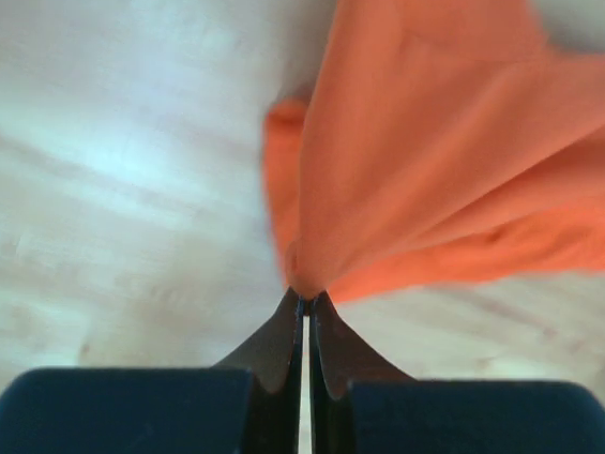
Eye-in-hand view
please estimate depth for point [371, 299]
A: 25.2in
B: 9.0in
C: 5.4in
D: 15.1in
D
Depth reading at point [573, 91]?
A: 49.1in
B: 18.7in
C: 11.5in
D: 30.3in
C
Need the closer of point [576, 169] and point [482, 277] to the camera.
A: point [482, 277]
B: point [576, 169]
B
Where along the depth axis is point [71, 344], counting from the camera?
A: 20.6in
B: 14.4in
B
